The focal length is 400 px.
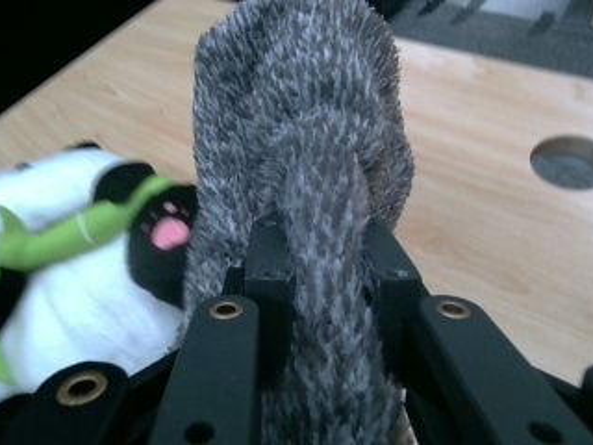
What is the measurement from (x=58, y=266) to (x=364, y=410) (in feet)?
0.532

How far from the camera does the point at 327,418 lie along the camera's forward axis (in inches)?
2.68

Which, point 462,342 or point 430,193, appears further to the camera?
point 430,193

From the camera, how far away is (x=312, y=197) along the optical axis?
0.082m

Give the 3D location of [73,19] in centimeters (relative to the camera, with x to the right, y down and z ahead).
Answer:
(-32.2, -29.3, 56.6)

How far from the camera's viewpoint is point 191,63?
17.66 inches

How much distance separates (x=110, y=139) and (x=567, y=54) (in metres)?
1.387

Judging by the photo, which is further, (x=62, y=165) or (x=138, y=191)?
(x=62, y=165)

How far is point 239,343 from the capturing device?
0.201 ft

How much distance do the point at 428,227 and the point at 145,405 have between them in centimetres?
23.8

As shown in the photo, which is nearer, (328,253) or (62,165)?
(328,253)

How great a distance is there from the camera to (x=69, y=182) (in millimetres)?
213

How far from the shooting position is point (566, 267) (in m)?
0.238

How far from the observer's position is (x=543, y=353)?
0.704 feet

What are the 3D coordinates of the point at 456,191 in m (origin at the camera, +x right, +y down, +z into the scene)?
(0.111, -0.021, 0.282)

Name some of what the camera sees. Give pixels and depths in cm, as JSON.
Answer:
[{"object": "green bamboo stalk", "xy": [30, 243], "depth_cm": 17.5}]

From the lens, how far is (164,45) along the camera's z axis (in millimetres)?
486

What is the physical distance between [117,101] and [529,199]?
40.8 centimetres
